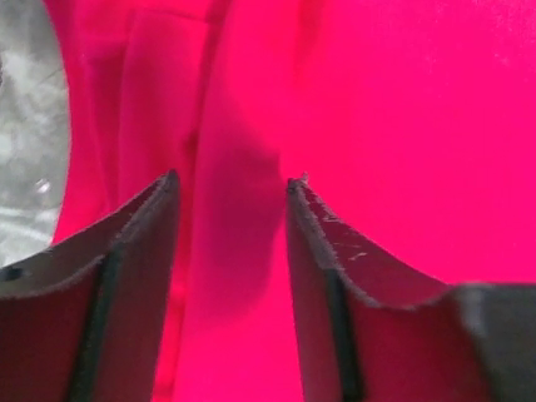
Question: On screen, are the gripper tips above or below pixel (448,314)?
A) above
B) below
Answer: A) above

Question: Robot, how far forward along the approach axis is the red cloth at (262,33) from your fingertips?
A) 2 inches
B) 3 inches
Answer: A) 2 inches

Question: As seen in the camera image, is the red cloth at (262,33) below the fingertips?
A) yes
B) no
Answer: B) no

